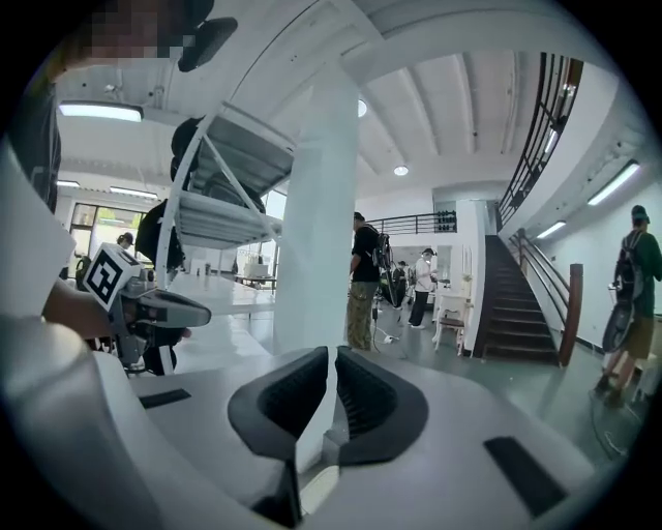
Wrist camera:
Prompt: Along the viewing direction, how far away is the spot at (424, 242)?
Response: About 6.227 m

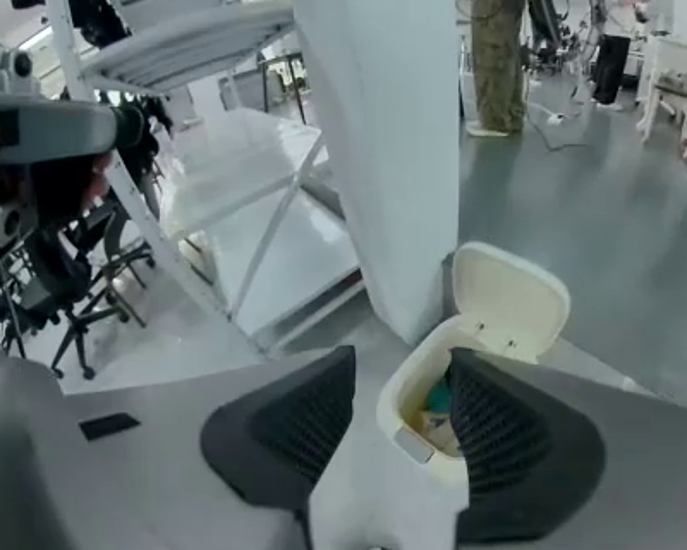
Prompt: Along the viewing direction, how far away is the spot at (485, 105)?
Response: About 1.275 m

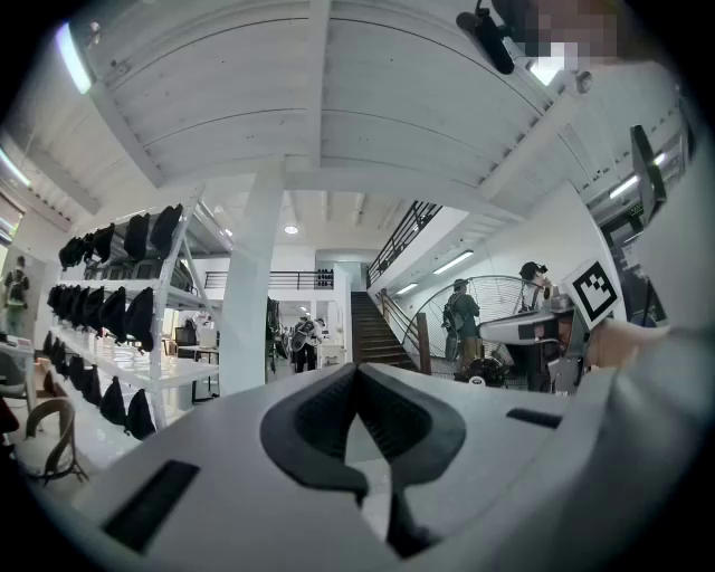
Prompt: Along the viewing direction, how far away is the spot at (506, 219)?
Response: About 2.394 m

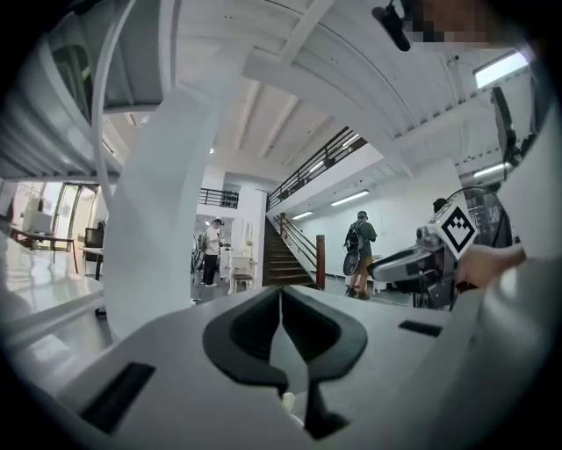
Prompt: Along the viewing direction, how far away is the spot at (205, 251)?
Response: About 2.976 m

